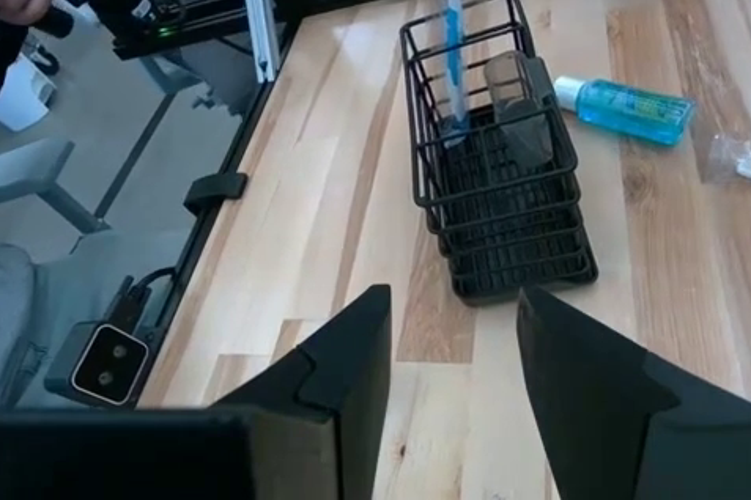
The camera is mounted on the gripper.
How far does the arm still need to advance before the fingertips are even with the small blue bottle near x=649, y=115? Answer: Approx. 22.9 centimetres
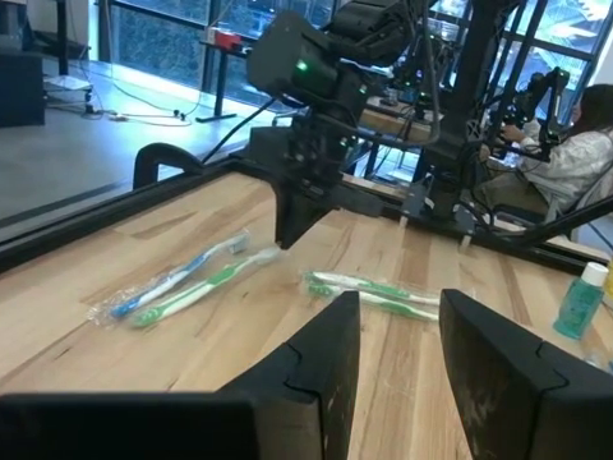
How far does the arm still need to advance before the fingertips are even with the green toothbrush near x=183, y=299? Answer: Approx. 23.1 centimetres
